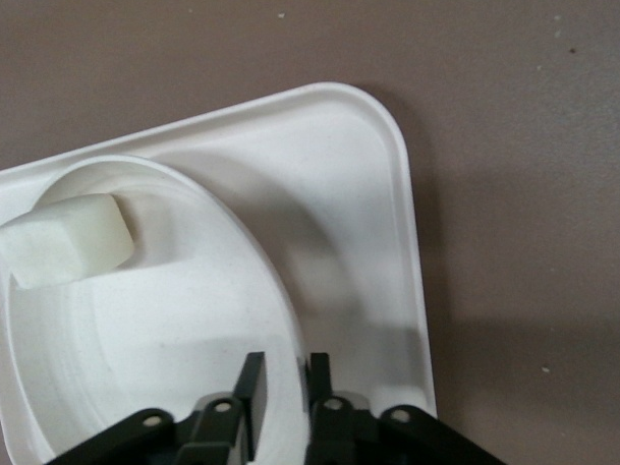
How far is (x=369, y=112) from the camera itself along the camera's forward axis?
14.7cm

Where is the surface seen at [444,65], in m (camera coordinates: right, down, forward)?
(0.049, -0.061, 0.142)

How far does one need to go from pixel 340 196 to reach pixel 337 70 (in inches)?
2.02

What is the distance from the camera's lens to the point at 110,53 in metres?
0.212

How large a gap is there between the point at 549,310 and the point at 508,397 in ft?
0.121

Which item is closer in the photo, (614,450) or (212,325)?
(614,450)

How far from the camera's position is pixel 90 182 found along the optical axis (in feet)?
0.671

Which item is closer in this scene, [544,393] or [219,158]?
[544,393]

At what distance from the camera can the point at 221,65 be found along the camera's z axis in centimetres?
18.1

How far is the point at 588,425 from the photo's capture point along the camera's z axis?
13.8 cm

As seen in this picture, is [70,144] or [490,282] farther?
[70,144]

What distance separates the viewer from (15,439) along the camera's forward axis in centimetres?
28.8

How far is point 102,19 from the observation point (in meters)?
0.212

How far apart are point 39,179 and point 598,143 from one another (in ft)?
0.957

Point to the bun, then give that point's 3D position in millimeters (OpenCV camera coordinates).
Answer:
[65, 240], at (-112, 4, 180)

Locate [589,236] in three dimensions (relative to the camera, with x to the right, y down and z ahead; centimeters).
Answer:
(9.4, 0.1, 13.1)

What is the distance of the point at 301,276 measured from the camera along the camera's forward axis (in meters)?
0.170

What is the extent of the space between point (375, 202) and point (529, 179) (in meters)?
0.054

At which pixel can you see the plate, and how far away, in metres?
(137,343), 0.225 metres
